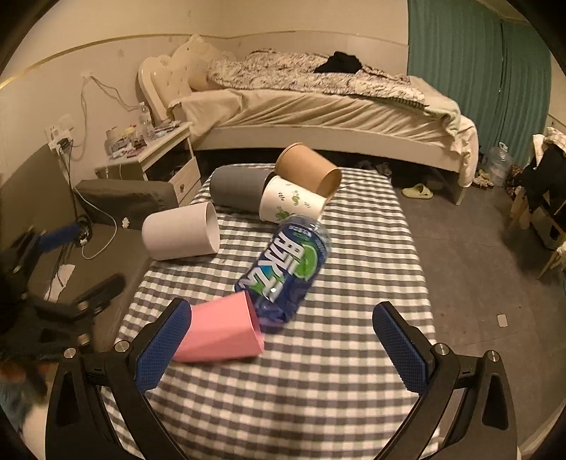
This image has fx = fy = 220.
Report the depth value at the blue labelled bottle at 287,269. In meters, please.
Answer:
approximately 0.200m
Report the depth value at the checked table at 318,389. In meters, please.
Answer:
approximately 0.172m
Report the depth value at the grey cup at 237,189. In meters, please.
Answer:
approximately 0.318m
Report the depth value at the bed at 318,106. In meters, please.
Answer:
approximately 0.981m
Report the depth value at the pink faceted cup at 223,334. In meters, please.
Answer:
approximately 0.165m
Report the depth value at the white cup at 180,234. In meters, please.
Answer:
approximately 0.252m
